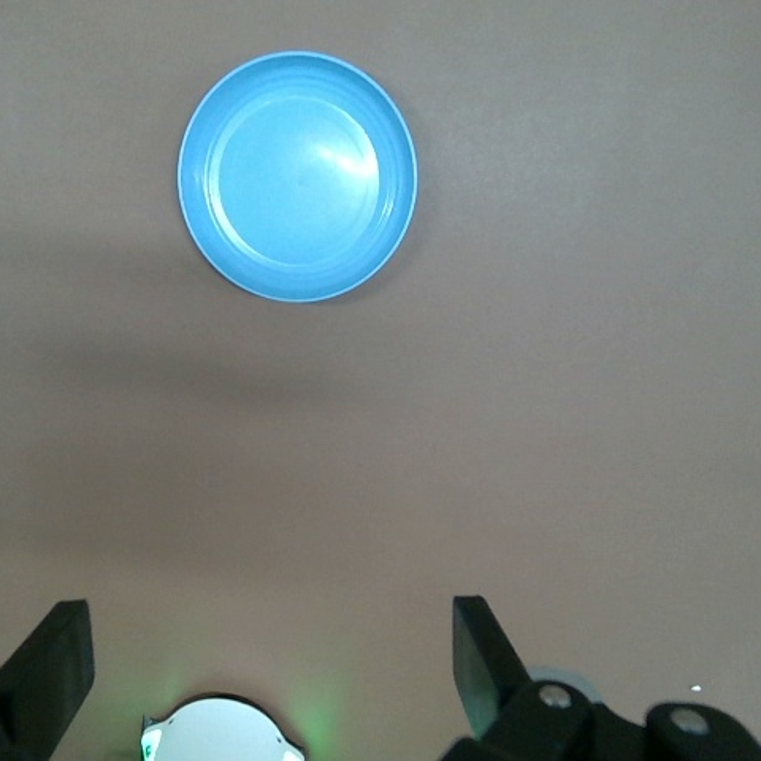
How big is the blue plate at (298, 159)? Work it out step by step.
Physical size ≈ 19.5 cm
Opposite edges: (297, 53), (297, 300)
Size in the image = 300 - 53 = 247 px
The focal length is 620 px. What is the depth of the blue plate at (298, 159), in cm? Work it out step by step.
Distance from the camera = focal length · physical size / size in the image = 620 · 19.5 / 247 = 48.9 cm
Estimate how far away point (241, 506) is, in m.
0.615
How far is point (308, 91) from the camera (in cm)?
49.6
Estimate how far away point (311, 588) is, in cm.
63.7
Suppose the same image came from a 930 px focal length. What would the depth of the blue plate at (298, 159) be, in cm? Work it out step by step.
Distance from the camera = focal length · physical size / size in the image = 930 · 19.5 / 247 = 73.4 cm
